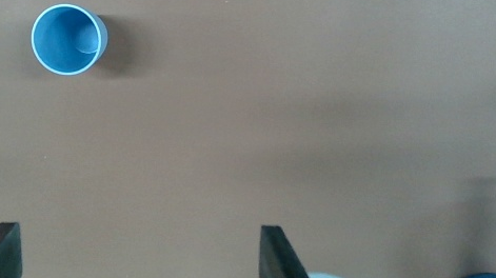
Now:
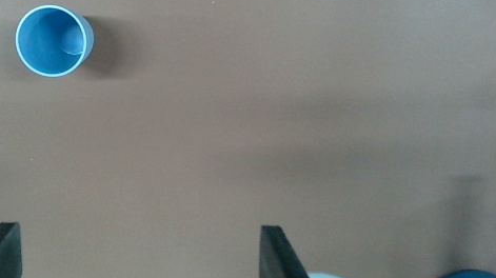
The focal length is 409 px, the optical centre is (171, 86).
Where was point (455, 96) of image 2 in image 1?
[472, 96]
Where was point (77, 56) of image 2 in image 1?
[91, 55]
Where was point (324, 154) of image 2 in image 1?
[338, 154]
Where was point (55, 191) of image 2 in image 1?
[68, 188]
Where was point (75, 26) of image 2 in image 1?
[89, 25]
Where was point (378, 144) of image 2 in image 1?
[393, 145]
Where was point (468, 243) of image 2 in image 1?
[484, 246]
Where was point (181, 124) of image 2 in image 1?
[194, 123]
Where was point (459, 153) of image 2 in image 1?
[476, 154]
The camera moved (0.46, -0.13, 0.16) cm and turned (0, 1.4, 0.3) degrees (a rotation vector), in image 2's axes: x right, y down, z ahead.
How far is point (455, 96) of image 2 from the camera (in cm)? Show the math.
Same point in image 1: (472, 96)
Lens distortion: small
With the camera's turn undone = (472, 96) rotated by (0, -1.4, -0.3) degrees = (457, 94)
Parallax in x = 457 - 455 = 2 px, too small to triangulate
Depth by eye ~ 56.0 cm
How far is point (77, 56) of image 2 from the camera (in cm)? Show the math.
Same point in image 1: (91, 55)
Lens distortion: small
With the camera's turn undone = (91, 55) rotated by (0, -1.4, -0.3) degrees = (80, 55)
Parallax in x = 80 - 77 = 3 px, too small to triangulate
Depth by eye ~ 54.8 cm
